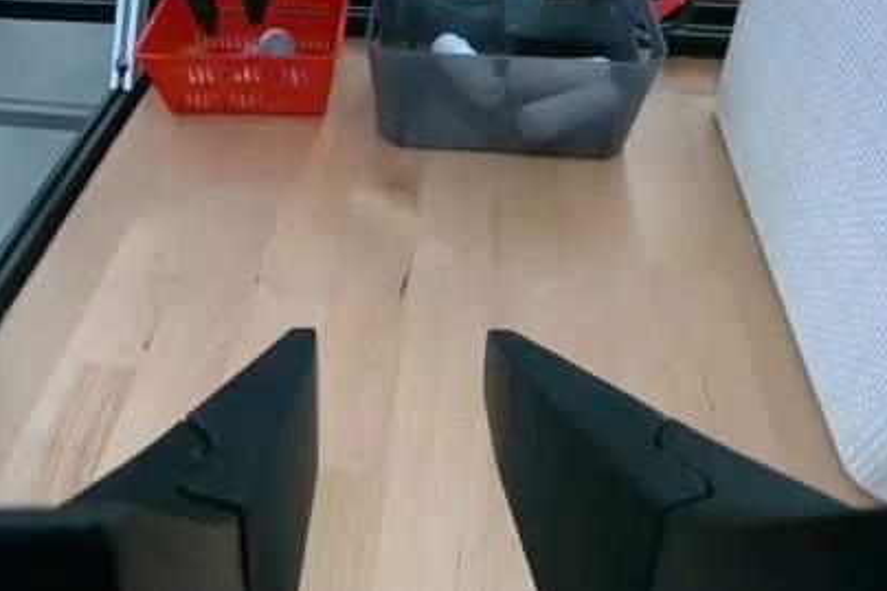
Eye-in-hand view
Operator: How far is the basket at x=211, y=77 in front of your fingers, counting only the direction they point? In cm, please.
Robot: 42.9 centimeters
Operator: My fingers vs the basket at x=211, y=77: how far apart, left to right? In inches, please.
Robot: 4.2 inches left
